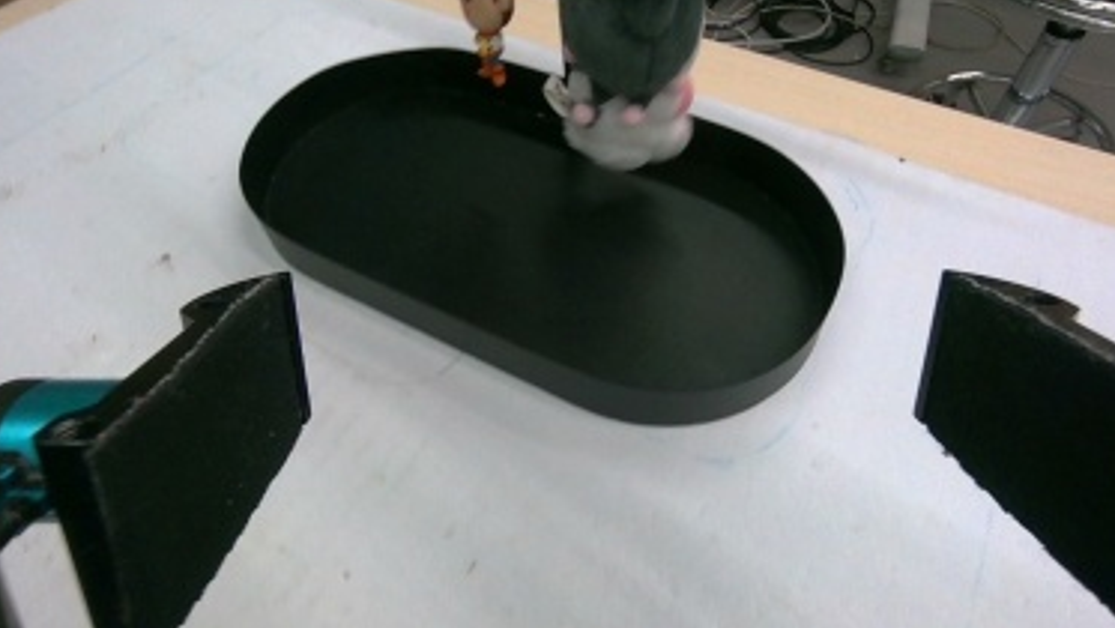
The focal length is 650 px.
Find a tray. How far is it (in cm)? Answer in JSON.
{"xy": [402, 297], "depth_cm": 27.2}
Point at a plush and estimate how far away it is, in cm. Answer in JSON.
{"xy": [629, 28], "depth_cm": 24.5}
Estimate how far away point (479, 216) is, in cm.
33.0
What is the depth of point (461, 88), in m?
0.38
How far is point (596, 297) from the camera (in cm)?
29.4
